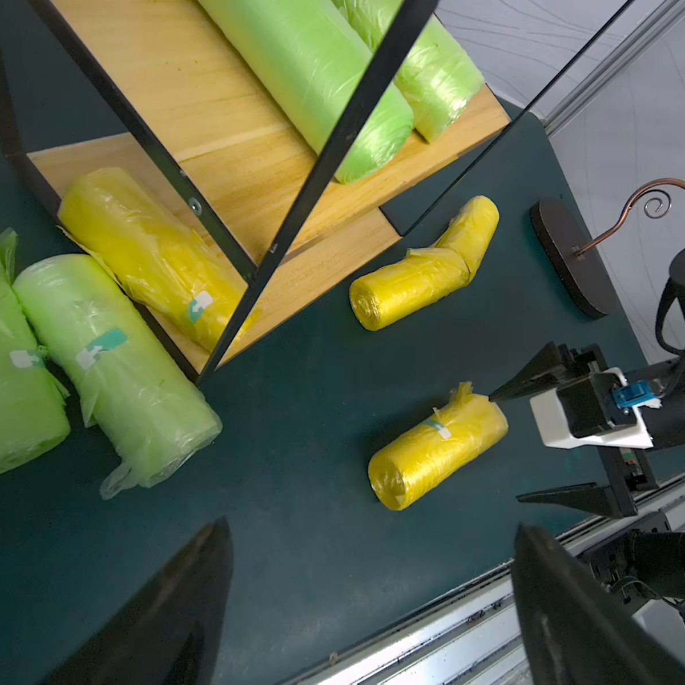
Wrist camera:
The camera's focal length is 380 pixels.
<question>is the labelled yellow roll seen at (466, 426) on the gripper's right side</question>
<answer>Yep</answer>
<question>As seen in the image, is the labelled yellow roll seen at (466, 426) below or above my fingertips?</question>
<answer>Above</answer>
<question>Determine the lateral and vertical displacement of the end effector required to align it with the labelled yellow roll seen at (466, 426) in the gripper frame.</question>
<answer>Right: 0.084m and down: 0.142m</answer>
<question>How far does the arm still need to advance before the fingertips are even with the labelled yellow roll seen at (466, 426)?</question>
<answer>0.212m</answer>
